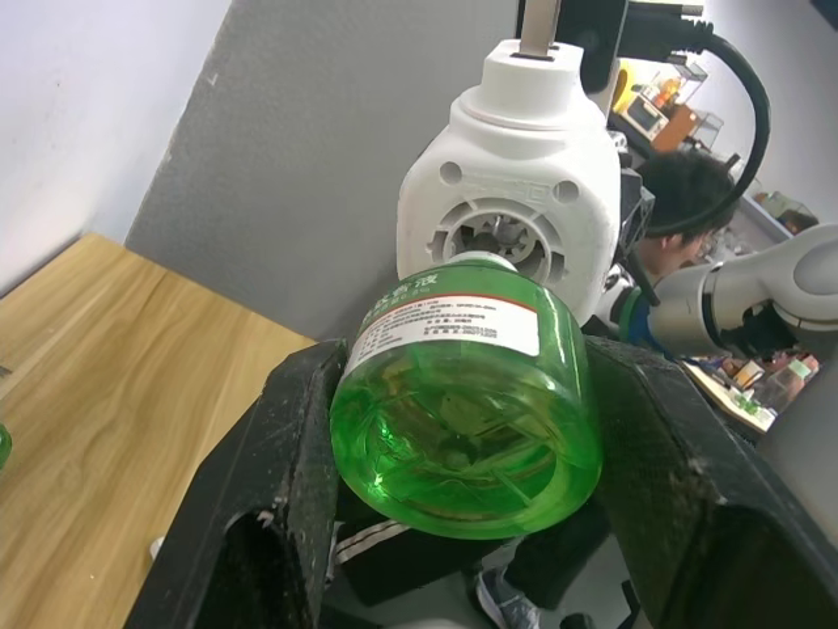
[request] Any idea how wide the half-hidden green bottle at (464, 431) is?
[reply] The span of the half-hidden green bottle at (464, 431) from edge to edge is 41 mm.
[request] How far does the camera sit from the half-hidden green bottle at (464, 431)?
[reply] By my estimate, the half-hidden green bottle at (464, 431) is 83 mm from the camera.
